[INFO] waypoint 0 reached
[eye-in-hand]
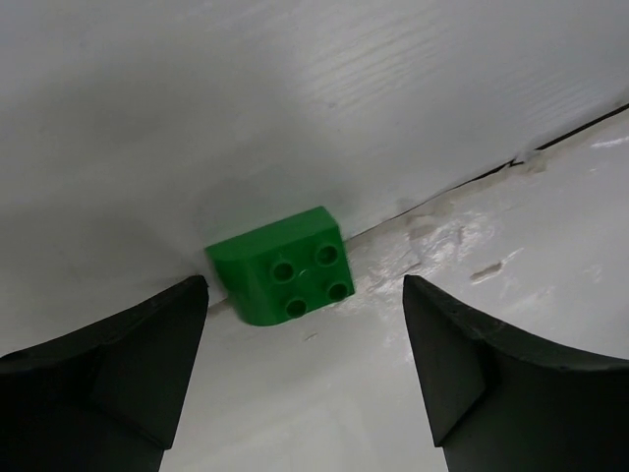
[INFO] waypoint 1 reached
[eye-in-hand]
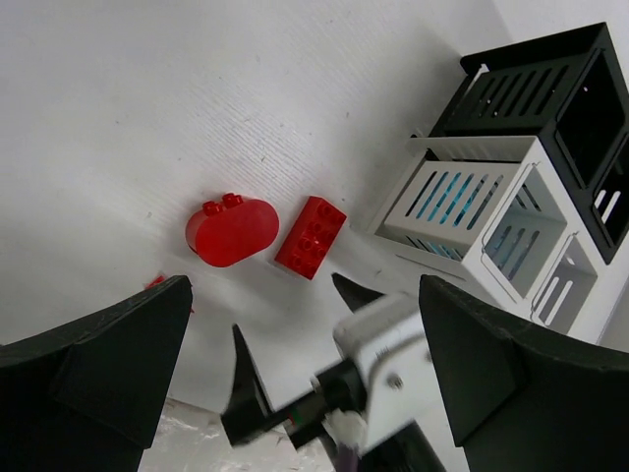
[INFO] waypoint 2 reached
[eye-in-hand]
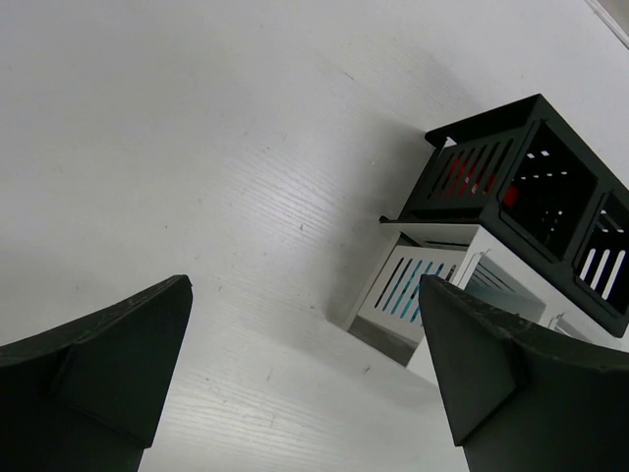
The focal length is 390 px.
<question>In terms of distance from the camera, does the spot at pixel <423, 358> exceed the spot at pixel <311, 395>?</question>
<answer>no</answer>
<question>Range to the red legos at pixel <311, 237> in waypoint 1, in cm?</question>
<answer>31.9 cm</answer>
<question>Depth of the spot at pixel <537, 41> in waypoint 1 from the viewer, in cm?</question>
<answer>33.1 cm</answer>
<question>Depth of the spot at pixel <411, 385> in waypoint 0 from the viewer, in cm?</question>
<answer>23.3 cm</answer>
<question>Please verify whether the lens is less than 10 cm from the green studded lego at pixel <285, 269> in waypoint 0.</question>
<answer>no</answer>
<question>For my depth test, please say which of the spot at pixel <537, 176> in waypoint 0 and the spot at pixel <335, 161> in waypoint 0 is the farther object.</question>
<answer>the spot at pixel <537, 176> in waypoint 0</answer>
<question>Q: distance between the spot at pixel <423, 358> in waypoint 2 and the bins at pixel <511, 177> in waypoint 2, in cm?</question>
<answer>13.6 cm</answer>
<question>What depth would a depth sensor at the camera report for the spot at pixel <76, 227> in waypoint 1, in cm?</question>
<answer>24.7 cm</answer>
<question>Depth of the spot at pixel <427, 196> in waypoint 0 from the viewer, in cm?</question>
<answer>16.2 cm</answer>
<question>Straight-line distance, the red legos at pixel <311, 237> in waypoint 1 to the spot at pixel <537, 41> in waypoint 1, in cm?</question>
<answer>26.0 cm</answer>
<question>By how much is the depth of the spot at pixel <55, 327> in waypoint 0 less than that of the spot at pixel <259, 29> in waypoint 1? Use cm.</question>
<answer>14.1 cm</answer>
